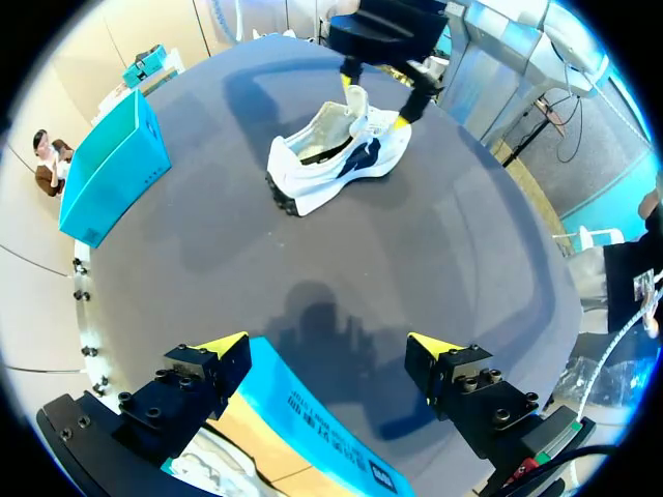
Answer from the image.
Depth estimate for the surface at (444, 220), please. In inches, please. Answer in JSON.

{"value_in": 13.5}

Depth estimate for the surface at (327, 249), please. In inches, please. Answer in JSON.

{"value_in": 12.7}

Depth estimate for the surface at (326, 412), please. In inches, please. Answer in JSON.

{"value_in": 9.6}

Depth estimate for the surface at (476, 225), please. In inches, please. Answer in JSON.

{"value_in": 13.5}

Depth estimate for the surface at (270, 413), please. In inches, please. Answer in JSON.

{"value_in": 5.7}

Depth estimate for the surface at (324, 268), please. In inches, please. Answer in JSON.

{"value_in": 12.3}

